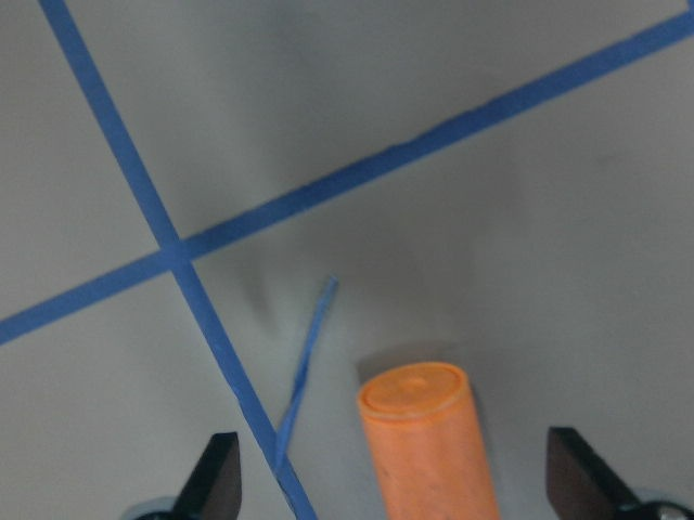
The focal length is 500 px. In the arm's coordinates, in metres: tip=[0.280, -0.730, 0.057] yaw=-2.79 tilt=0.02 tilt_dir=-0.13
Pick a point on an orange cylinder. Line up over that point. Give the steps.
Orange cylinder: pixel (428, 443)
Where the gripper would land: (384, 404)
Error right in the picture ≈ 0.016 m
Error up in the picture ≈ -0.012 m
Picture right, in the arm's axes = (cos(yaw), sin(yaw)) = (cos(-2.79), sin(-2.79)) = (-0.939, -0.344)
Picture up, in the arm's axes = (-sin(yaw), cos(yaw)) = (0.344, -0.939)
Move = error right × picture right + error up × picture up = 0.016 × (-0.939, -0.344) + (-0.012) × (0.344, -0.939) = (-0.019, 0.006) m
New position = tip + move = (0.280, -0.730) + (-0.019, 0.006) = (0.261, -0.724) m
Distance to move = √((-0.019)² + 0.006²) = 0.01992 m
Lined up to begin with (within 0.02 m)? 0.01992 < 0.02, so yes
